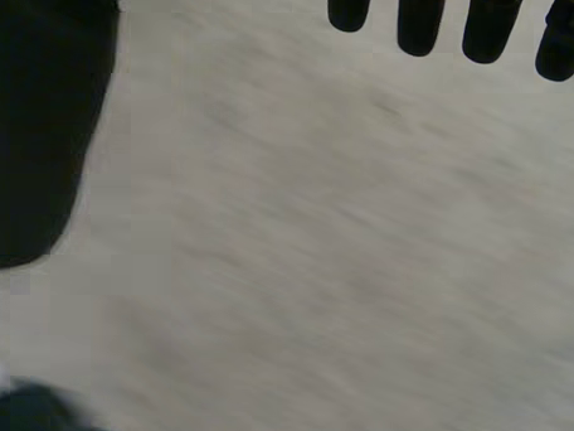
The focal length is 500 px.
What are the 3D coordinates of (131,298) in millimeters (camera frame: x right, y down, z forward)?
(-184, 98, 603)

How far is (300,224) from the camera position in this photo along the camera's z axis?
615mm

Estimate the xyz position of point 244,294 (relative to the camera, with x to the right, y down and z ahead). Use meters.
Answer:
(-0.050, 0.095, 0.605)

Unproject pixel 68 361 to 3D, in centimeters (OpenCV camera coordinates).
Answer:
(-25.4, 17.0, 59.4)

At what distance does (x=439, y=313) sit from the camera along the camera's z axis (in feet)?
1.982

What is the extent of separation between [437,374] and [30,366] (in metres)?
0.483

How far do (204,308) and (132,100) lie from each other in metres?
0.269

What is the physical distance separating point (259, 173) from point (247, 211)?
0.162 feet

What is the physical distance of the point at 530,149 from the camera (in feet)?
2.065

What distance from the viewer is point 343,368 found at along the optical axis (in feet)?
1.954

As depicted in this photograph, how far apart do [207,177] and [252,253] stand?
4.30 inches

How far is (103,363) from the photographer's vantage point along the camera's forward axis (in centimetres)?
59.4

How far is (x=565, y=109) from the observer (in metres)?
0.636

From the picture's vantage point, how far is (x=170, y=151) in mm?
623

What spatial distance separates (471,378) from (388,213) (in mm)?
231

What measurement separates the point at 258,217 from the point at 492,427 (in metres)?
0.391

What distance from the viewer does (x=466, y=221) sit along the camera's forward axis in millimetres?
618

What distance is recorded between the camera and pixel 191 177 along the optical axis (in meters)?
0.620
